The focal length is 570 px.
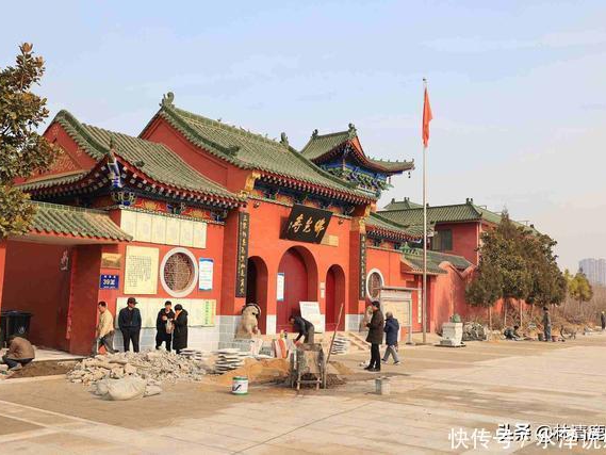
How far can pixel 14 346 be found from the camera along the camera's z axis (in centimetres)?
1146

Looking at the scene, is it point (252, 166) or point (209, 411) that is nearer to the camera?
point (209, 411)

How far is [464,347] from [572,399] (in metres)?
12.1

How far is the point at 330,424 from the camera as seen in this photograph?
7335 mm

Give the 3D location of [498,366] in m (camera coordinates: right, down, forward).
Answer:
(5.19, 3.66, 15.13)

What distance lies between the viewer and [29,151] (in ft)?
36.2

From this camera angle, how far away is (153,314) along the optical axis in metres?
15.0

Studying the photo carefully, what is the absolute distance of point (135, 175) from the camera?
14.0 meters

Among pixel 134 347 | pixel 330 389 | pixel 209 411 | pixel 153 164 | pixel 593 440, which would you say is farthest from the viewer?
pixel 153 164

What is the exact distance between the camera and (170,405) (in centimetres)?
863

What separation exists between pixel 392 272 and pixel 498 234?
23.5 feet

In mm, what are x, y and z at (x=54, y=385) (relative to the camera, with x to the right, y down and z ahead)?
(-4432, 2817, 10345)

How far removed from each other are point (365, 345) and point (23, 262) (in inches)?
441

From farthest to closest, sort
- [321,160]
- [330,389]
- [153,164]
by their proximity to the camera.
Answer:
1. [321,160]
2. [153,164]
3. [330,389]

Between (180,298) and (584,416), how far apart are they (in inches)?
416

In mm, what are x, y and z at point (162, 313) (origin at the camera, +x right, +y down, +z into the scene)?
(-3356, 2061, 13789)

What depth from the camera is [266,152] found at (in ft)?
71.5

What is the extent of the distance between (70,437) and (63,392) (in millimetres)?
3518

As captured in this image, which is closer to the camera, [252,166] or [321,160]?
[252,166]

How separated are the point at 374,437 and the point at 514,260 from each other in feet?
77.2

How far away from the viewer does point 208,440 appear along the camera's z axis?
6404 millimetres

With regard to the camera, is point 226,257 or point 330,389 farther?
point 226,257

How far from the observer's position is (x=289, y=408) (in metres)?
8.45
